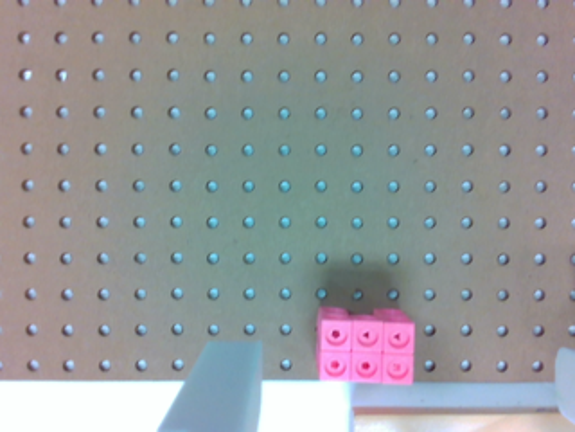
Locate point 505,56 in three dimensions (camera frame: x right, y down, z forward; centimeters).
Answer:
(14.8, -10.8, 37.9)

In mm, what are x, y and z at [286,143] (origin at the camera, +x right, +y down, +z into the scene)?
(-2, -50, 381)

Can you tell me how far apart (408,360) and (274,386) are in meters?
0.100

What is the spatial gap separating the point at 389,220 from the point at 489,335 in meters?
0.107

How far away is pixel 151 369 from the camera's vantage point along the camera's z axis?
1.272 feet

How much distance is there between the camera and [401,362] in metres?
0.350

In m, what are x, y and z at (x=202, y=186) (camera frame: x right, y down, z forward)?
(-0.060, -0.020, 0.382)

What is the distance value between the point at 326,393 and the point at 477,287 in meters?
0.129

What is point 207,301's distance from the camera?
38.5 centimetres

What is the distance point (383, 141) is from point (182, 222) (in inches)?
5.92

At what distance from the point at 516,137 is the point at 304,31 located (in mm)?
163

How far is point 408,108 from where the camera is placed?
380 millimetres

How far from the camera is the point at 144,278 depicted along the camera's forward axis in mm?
385

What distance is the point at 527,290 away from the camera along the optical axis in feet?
1.269

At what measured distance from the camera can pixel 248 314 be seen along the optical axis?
1.266 feet

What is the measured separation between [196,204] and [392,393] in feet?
0.628

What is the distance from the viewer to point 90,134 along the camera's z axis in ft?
1.248

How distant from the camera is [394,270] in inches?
15.17
